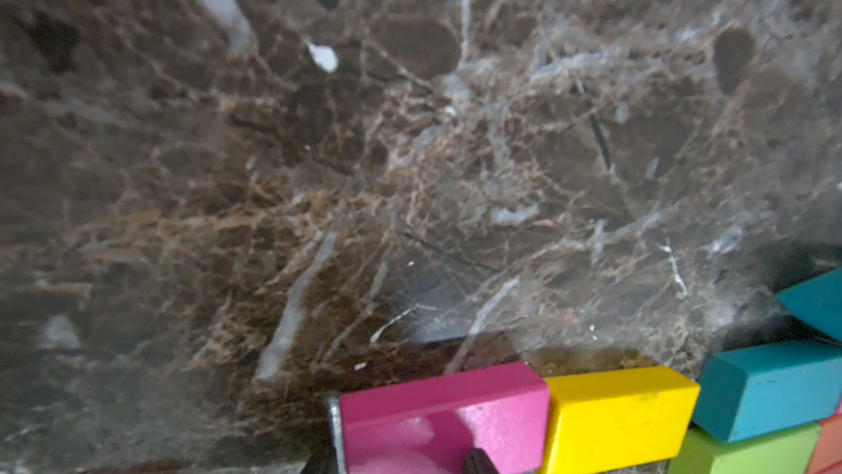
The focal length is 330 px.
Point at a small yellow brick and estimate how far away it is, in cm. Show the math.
Pixel: (618, 420)
Edge pixels: (612, 371), (622, 467)
Size in pixels = √((622 − 612)² + (467 − 371)²) = 97 px
Real size ≈ 3.2 cm
Distance from the camera = focal length × real size ÷ size in pixels = 330 × 3.2 ÷ 97 = 10.9 cm
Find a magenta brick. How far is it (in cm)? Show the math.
Pixel: (413, 426)
Edge pixels: (345, 456), (547, 419)
Size in pixels = √((547 − 345)² + (456 − 419)²) = 205 px
Real size ≈ 5.9 cm
Distance from the camera = focal length × real size ÷ size in pixels = 330 × 5.9 ÷ 205 = 9.5 cm
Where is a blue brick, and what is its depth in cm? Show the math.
Pixel: (774, 387)
Edge pixels: (765, 345), (780, 429)
Size in pixels = √((780 − 765)² + (429 − 345)²) = 85 px
Real size ≈ 3.2 cm
Distance from the camera = focal length × real size ÷ size in pixels = 330 × 3.2 ÷ 85 = 12.4 cm
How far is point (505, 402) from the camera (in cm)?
9.4
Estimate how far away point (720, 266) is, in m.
0.123
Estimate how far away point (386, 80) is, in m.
0.078
